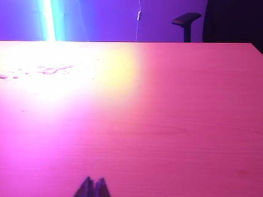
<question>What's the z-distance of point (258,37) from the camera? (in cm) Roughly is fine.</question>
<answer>Around 143 cm.</answer>
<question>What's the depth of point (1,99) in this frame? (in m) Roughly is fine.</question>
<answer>It's about 0.47 m away.</answer>
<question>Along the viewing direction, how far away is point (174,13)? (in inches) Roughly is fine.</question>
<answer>I'd estimate 69 in.</answer>
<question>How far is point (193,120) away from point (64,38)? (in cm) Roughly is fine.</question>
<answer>approx 165 cm</answer>
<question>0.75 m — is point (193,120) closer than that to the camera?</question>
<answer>Yes</answer>
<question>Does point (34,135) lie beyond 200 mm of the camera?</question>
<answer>Yes</answer>
